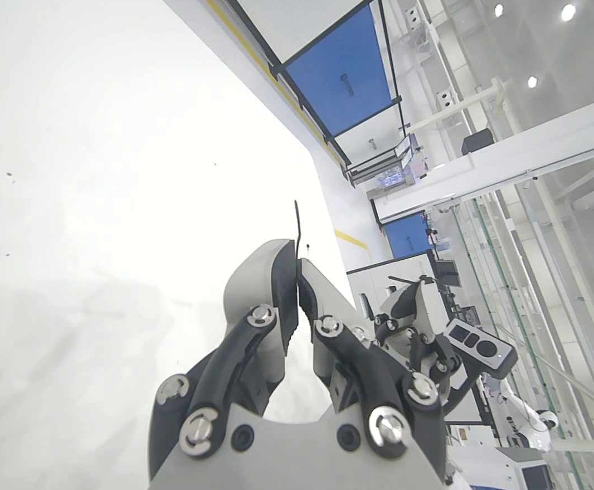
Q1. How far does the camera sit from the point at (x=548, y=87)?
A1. 9.4 feet

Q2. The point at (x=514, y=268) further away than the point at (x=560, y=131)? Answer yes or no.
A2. yes

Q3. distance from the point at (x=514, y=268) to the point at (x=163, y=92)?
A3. 16.6 feet

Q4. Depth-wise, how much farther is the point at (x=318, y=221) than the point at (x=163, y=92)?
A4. 1.2 feet

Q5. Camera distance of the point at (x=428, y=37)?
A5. 12.0 feet

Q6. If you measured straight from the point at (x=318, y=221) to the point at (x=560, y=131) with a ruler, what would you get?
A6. 9.8 feet

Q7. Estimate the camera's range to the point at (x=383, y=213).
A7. 12.8 feet

